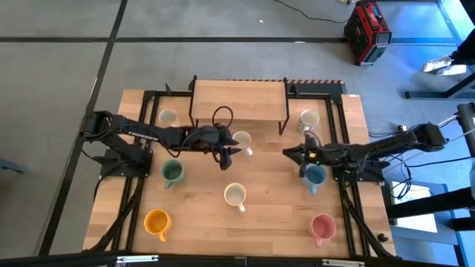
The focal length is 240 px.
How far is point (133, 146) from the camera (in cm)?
90.9
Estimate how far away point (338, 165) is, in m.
0.866
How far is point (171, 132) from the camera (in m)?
0.766
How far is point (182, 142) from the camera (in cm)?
77.4
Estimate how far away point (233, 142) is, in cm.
92.2
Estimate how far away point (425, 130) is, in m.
0.764
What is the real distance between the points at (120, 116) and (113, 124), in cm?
3.0
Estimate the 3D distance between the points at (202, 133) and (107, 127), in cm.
30.2
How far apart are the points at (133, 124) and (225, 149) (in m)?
0.320
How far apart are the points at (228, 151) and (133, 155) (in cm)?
36.7
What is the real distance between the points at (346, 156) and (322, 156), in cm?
8.2
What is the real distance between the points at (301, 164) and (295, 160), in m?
0.074
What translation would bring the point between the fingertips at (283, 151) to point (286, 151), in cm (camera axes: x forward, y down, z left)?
0.1, 0.0, -1.2
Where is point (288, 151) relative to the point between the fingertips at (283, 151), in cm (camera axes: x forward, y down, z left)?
-0.2, 0.0, -2.0
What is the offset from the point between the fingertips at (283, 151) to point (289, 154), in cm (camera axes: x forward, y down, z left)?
-2.5, 1.0, -2.1
